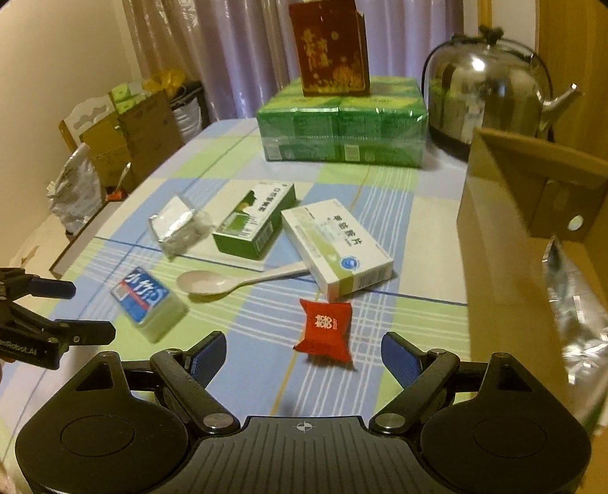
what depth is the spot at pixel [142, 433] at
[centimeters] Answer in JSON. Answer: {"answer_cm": 4.3}
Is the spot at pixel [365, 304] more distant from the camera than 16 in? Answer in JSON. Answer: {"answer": false}
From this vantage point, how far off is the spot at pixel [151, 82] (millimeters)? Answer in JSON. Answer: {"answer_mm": 1169}
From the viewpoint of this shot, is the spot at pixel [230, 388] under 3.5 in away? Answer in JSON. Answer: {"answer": false}
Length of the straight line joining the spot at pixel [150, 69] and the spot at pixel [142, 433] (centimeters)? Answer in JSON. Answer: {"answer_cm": 206.2}
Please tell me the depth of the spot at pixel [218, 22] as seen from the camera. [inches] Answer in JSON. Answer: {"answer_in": 45.2}
